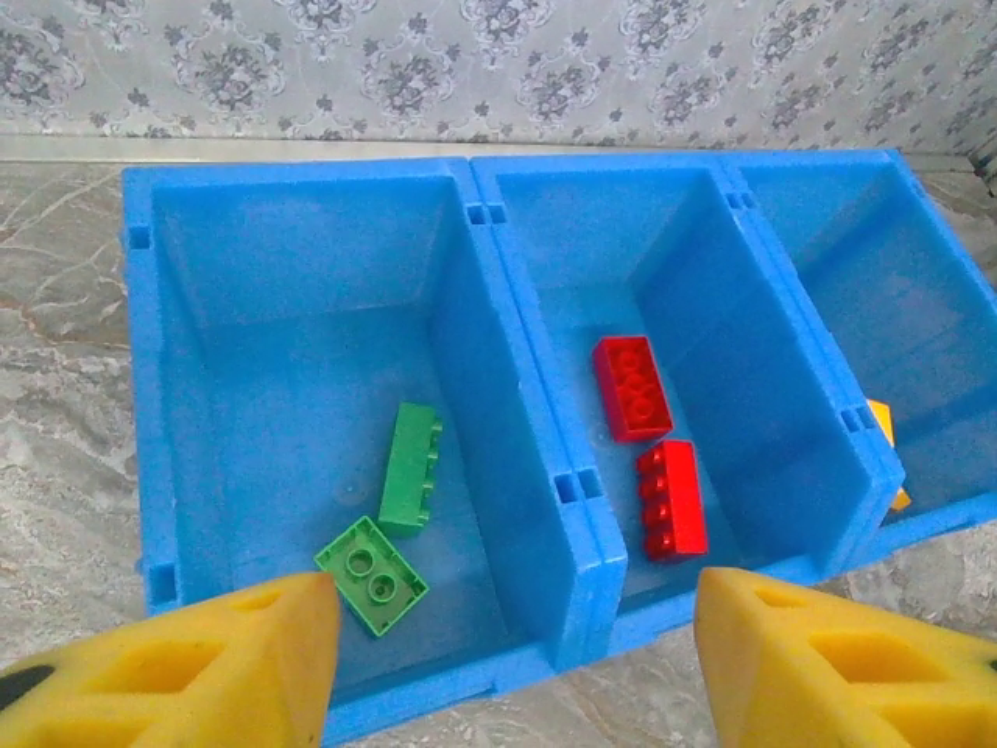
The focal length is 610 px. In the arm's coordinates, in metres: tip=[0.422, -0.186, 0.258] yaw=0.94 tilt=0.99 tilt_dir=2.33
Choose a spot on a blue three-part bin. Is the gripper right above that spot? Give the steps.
Blue three-part bin: at (296, 169)
Spot straight below the gripper: (392, 679)
Offset right in the picture: about -0.070 m
Offset up in the picture: about 0.201 m
Picture right, in the arm's axes = (cos(yaw), sin(yaw)) = (cos(0.94), sin(0.94)) = (0.590, 0.808)
Picture up, in the arm's axes = (-sin(yaw), cos(yaw)) = (-0.808, 0.590)
Move = offset right * picture right + offset up * picture up = -0.070 * (0.590, 0.808) + 0.201 * (-0.808, 0.590) = (-0.204, 0.062) m
Target = tip + move = (0.422, -0.186) + (-0.204, 0.062) = (0.218, -0.124) m
Length of the move = sqrt((-0.204)^2 + 0.062^2) = 0.213 m
Lined up (within 0.02 m)? 0.213 >= 0.02, so no
